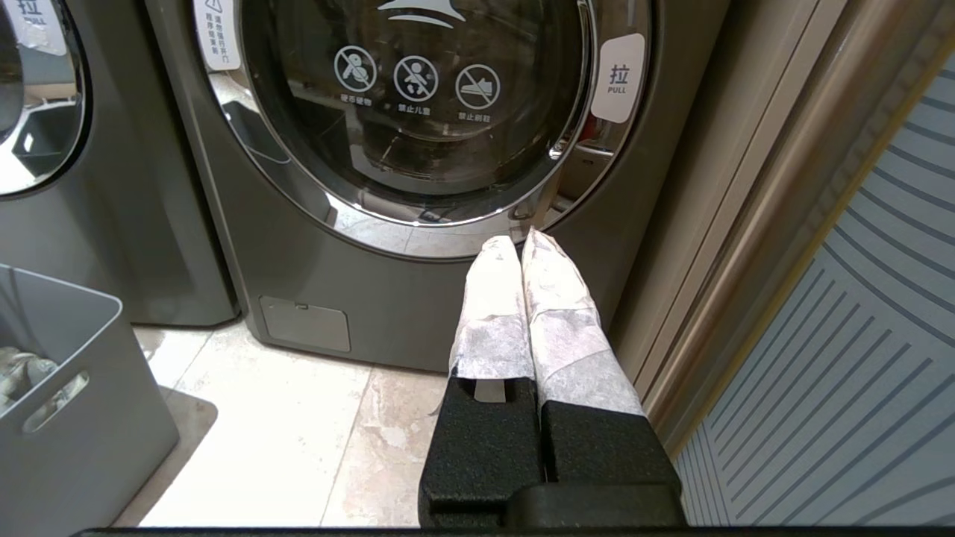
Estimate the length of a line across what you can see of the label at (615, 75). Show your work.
Physical size ≈ 5.2 cm
Opposite edges: (598, 73), (640, 80)
Apparent size = sqrt((640 - 598)^2 + (80 - 73)^2) = 43 px
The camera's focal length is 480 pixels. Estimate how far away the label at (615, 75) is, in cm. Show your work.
Depth = focal length * physical size / apparent size = 480 * 5.2 / 43 = 58.0 cm
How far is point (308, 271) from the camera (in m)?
0.790
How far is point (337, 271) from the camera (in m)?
0.781
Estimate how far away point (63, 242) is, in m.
0.813
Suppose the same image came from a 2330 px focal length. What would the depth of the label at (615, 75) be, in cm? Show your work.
Depth = focal length * physical size / apparent size = 2330 * 5.2 / 43 = 281.8 cm
